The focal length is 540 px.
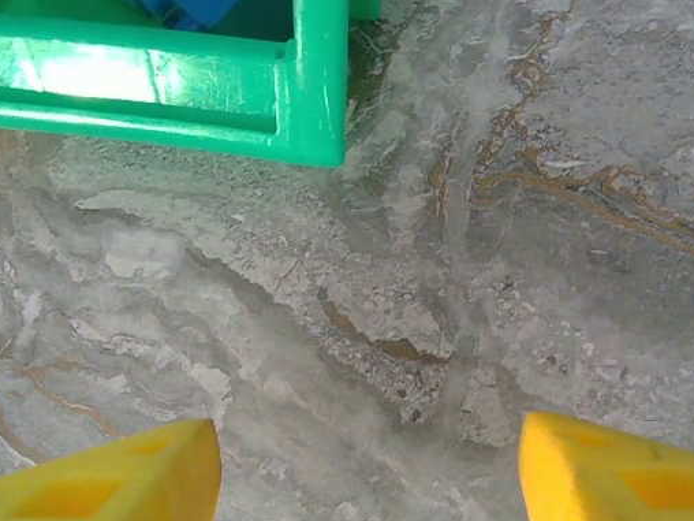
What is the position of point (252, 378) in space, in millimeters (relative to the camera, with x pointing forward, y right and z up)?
(151, -26, -33)

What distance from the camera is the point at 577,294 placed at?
5.58 inches

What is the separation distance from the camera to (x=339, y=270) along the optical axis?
15.1 centimetres

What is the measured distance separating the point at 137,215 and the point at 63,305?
0.03 metres

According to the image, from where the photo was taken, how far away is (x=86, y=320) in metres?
0.16

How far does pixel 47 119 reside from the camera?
0.13m

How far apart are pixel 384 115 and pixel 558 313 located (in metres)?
0.07

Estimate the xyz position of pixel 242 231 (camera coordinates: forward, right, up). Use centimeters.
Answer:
(15.7, -3.0, 0.8)

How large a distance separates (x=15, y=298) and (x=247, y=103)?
100 mm

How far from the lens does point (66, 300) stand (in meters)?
0.16

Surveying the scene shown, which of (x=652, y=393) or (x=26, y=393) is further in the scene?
(x=26, y=393)

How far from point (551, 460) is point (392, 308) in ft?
0.24

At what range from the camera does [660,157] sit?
0.14m

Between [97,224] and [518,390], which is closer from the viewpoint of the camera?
[518,390]

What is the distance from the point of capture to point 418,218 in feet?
0.49

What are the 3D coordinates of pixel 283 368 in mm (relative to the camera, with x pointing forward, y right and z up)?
(150, -18, -30)

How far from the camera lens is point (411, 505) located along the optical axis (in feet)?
0.46

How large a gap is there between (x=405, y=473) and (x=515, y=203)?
0.08 meters

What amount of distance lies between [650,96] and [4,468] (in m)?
0.21

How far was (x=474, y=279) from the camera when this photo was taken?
14.6 cm

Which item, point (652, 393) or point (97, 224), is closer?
point (652, 393)
